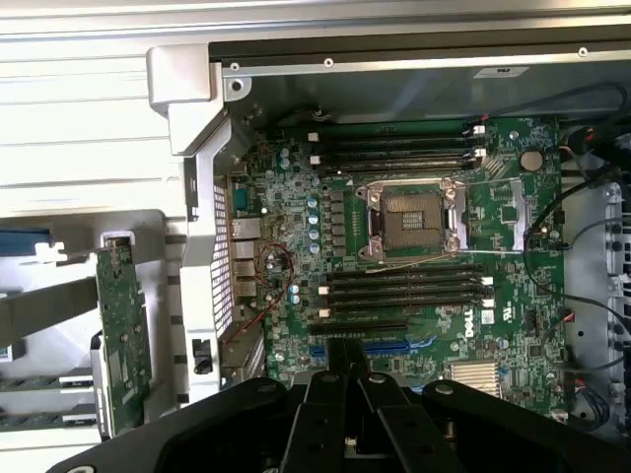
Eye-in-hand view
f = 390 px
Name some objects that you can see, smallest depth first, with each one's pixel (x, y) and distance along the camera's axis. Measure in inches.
- black cable: [315, 110]; 12.4 in
- black cable: [622, 109]; 12.7 in
- green circuit board: [127, 358]; 12.8 in
- black memory slot: [445, 139]; 14.0 in
- CPU socket: [424, 215]; 14.1 in
- black memory slot: [460, 299]; 14.1 in
- green circuit board: [319, 219]; 14.1 in
- black memory slot: [395, 324]; 14.1 in
- green motherboard: [404, 239]; 14.1 in
- black memory slot: [406, 279]; 14.2 in
- black memory slot: [421, 290]; 14.2 in
- black memory slot: [434, 269]; 14.2 in
- black cable: [598, 405]; 14.3 in

